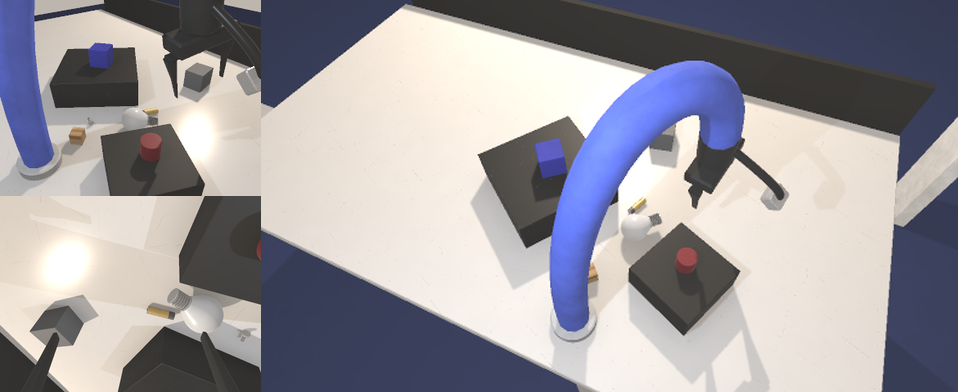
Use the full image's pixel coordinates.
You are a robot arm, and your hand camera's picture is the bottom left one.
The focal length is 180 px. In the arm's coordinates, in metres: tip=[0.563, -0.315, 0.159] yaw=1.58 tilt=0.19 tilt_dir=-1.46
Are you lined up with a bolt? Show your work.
Bolt: at (245, 334)
Where the gripper would land: (152, 237)
Gap right in the image ≈ 0.180 m
Gap up in the image ≈ -0.161 m
Image right, in the arm's axes = (cos(yaw), sin(yaw)) = (cos(1.58), sin(1.58)) = (-0.009, 1.000)
Image up, in the arm's axes = (-sin(yaw), cos(yaw)) = (-1.000, -0.009)
Move = gap right × image right + gap up × image up = 0.180 × (-0.009, 1.000) + (-0.161) × (-1.000, -0.009) = (0.159, 0.181) m
Target = tip + move = (0.563, -0.315) + (0.159, 0.181) = (0.722, -0.134) m
Length of the move = √(0.159² + 0.181²) = 0.241 m
Lined up (within 0.02 m)? 0.241 ≥ 0.02, so no
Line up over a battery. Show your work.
Battery: at (160, 312)
Where the gripper would land: (152, 237)
Gap right in the image ≈ 0.027 m
Gap up in the image ≈ -0.133 m
Image right, in the arm's axes = (cos(yaw), sin(yaw)) = (cos(1.58), sin(1.58)) = (-0.009, 1.000)
Image up, in the arm's axes = (-sin(yaw), cos(yaw)) = (-1.000, -0.009)
Move = gap right × image right + gap up × image up = 0.027 × (-0.009, 1.000) + (-0.133) × (-1.000, -0.009) = (0.133, 0.028) m
Target = tip + move = (0.563, -0.315) + (0.133, 0.028) = (0.696, -0.287) m
Length of the move = √(0.133² + 0.028²) = 0.136 m
Lined up before moving (within 0.02 m)? 0.136 ≥ 0.02, so no
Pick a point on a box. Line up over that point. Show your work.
Box: at (182, 367)
Where the gripper would land: (152, 237)
Gap right in the image ≈ 0.076 m
Gap up in the image ≈ -0.200 m
Image right, in the arm's axes = (cos(yaw), sin(yaw)) = (cos(1.58), sin(1.58)) = (-0.009, 1.000)
Image up, in the arm's axes = (-sin(yaw), cos(yaw)) = (-1.000, -0.009)
Move = gap right × image right + gap up × image up = 0.076 × (-0.009, 1.000) + (-0.200) × (-1.000, -0.009) = (0.199, 0.078) m
Target = tip + move = (0.563, -0.315) + (0.199, 0.078) = (0.762, -0.237) m
Length of the move = √(0.199² + 0.078²) = 0.214 m
Lined up before moving (within 0.02 m)? 0.214 ≥ 0.02, so no
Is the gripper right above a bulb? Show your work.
Bulb: at (198, 310)
Where the gripper would land: (152, 237)
Gap right in the image ≈ 0.076 m
Gap up in the image ≈ -0.082 m
Image right, in the arm's axes = (cos(yaw), sin(yaw)) = (cos(1.58), sin(1.58)) = (-0.009, 1.000)
Image up, in the arm's axes = (-sin(yaw), cos(yaw)) = (-1.000, -0.009)
Move = gap right × image right + gap up × image up = 0.076 × (-0.009, 1.000) + (-0.082) × (-1.000, -0.009) = (0.081, 0.077) m
Target = tip + move = (0.563, -0.315) + (0.081, 0.077) = (0.644, -0.238) m
Length of the move = √(0.081² + 0.077²) = 0.112 m
Lined up (within 0.02 m)? 0.112 ≥ 0.02, so no
